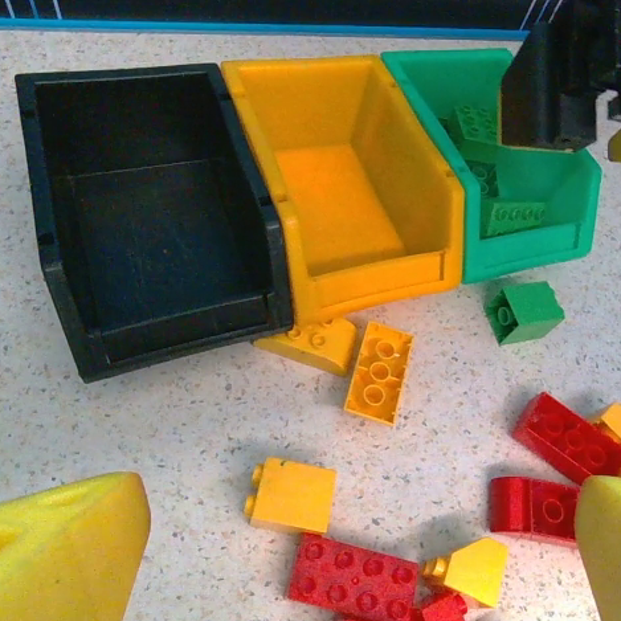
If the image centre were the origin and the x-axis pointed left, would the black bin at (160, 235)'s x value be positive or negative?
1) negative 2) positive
2)

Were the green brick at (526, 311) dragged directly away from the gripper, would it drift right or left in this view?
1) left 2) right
2)

